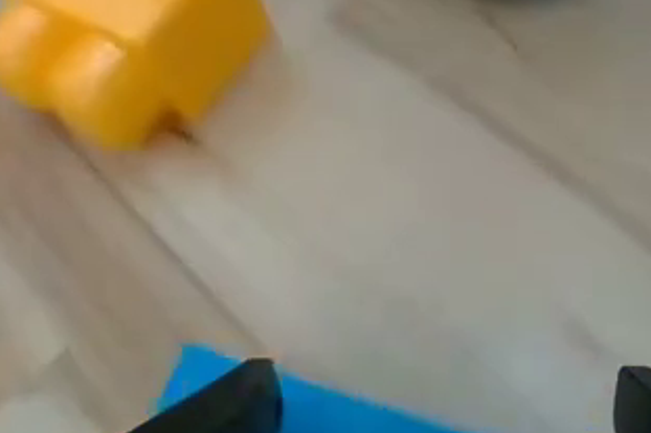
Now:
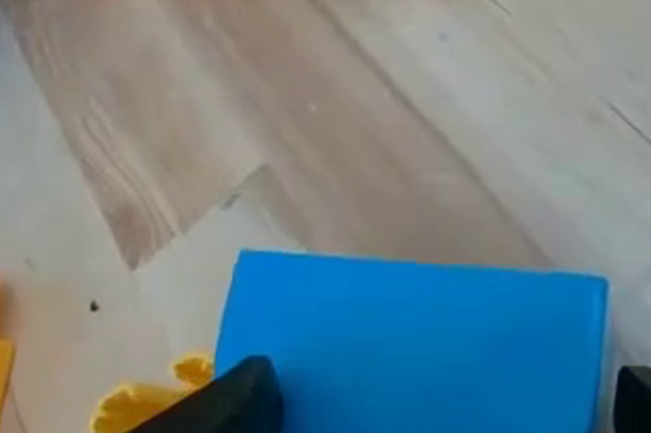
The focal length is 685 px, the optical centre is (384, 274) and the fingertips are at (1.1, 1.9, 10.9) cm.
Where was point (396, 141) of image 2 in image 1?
[191, 319]
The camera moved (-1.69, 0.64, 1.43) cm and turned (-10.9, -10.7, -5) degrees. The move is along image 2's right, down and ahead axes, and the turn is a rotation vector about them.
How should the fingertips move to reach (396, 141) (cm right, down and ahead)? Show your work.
Match in image 1: (191, 319)
Lens distortion: small
With the camera's turn undone = (191, 319) rotated by (10.9, 10.7, 5) degrees = (325, 178)
Disparity in x = 325 - 396 = -71 px
Pixels from centre = 325 - 384 = -59 px
Depth = (focal length * move right - pixels from centre * move ahead) / disparity = (685 * (-1.69) - (-59) * 1.43) / (-71) = (-1157.65 - (-84.37)) / (-71) = -1073.28 / (-71) = 15.1 cm
Right of the camera = (x - centre x) * depth / focal length = (396 - 384) * 15.1 / 685 = 0.3 cm
Down from the camera = (y - centre y) * depth / focal length = (141 - 274) * 15.1 / 685 = -2.9 cm
From the fingertips = (right, down, depth) - fingertips = (0.3, -2.9, 15.1) - (1.1, 1.9, 10.9) = (-0.8, -4.8, 4.2) cm
Between the fingers? no
